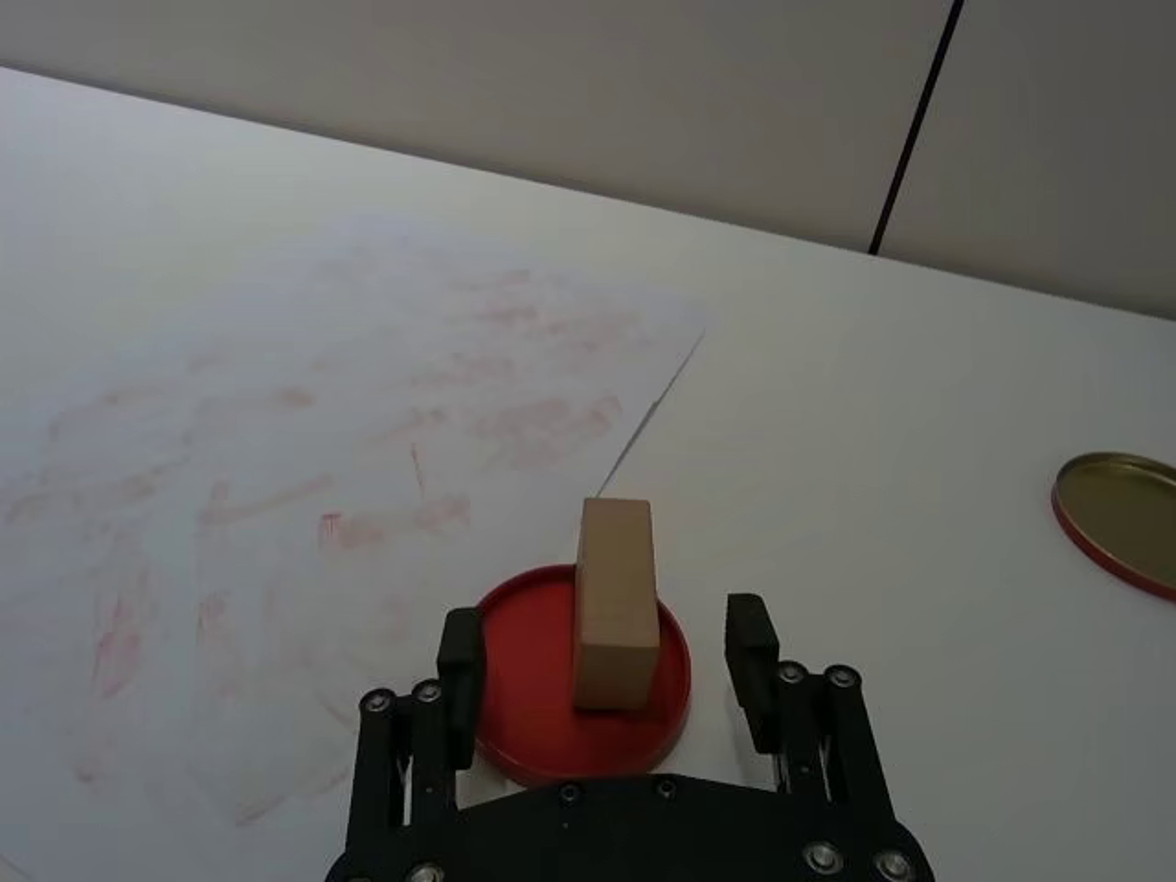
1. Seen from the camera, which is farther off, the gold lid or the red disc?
the gold lid
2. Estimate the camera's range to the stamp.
180 mm
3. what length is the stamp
56 mm
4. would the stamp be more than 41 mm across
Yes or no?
no
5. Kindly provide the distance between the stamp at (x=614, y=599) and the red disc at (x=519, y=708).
46 mm
